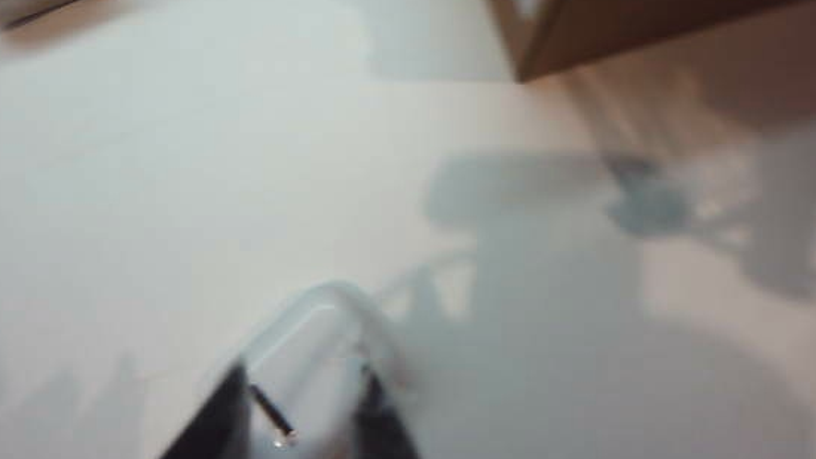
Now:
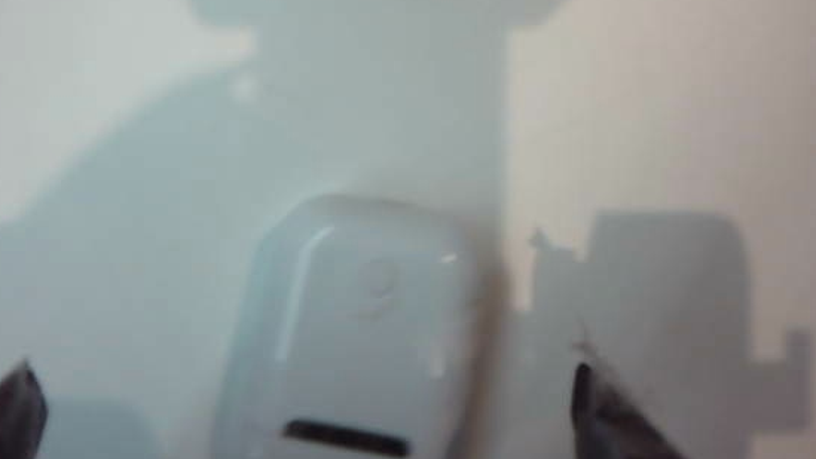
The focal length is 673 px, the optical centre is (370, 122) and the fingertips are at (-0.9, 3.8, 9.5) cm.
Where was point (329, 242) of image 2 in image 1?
[326, 312]
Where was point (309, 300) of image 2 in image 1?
[297, 334]
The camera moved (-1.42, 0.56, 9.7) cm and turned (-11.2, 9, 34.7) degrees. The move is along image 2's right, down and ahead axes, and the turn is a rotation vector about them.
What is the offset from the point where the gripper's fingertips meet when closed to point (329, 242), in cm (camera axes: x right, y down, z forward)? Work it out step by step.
In image 1: (326, 312)
Lens distortion: small
Corrected for the turn = (326, 312) rotated by (11.2, -9, -34.7) degrees = (304, 206)
Parallax in y = 206 - 242 = -36 px
Pixels from centre = 206 - 122 = 84 px
Depth = (focal length * move down - pixels from centre * move ahead) / parallax = (673 * 0.56 - 84 * 9.7) / (-36) = (376.88 - 814.8) / (-36) = -437.92 / (-36) = 12.2 cm
Right of the camera = (x - centre x) * depth / focal length = (329 - 370) * 12.2 / 673 = -0.7 cm
Down from the camera = (y - centre y) * depth / focal length = (242 - 122) * 12.2 / 673 = 2.2 cm
From the fingertips = (right, down, depth) - fingertips = (-0.7, 2.2, 12.2) - (-0.9, 3.8, 9.5) = (0.2, -1.6, 2.7) cm
Between the fingers? no
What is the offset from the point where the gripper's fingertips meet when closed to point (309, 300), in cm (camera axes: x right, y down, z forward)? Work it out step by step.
In image 1: (297, 334)
Lens distortion: small
Corrected for the turn = (297, 334) rotated by (11.2, -9, -34.7) degrees = (293, 240)
Parallax in y = 240 - 300 = -60 px
Pixels from centre = 240 - 122 = 118 px
Depth = (focal length * move down - pixels from centre * move ahead) / parallax = (673 * 0.56 - 118 * 9.7) / (-60) = (376.88 - 1144.6) / (-60) = -767.72 / (-60) = 12.8 cm
Right of the camera = (x - centre x) * depth / focal length = (309 - 370) * 12.8 / 673 = -1.2 cm
Down from the camera = (y - centre y) * depth / focal length = (300 - 122) * 12.8 / 673 = 3.4 cm
From the fingertips = (right, down, depth) - fingertips = (-1.2, 3.4, 12.8) - (-0.9, 3.8, 9.5) = (-0.3, -0.4, 3.3) cm
Between the fingers? no
